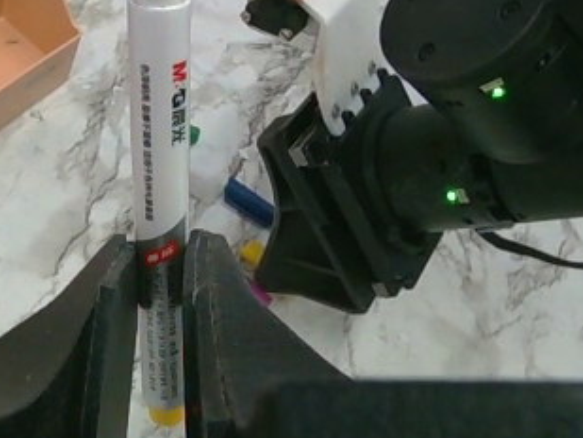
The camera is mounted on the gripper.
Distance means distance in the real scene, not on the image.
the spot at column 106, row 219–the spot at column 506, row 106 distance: 24.7 cm
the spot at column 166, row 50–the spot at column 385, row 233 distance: 23.5 cm
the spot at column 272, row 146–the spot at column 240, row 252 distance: 12.2 cm
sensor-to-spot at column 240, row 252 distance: 43.4 cm
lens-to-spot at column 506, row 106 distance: 23.7 cm
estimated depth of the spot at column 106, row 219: 41.1 cm
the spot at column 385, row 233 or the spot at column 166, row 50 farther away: the spot at column 385, row 233
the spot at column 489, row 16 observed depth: 22.5 cm
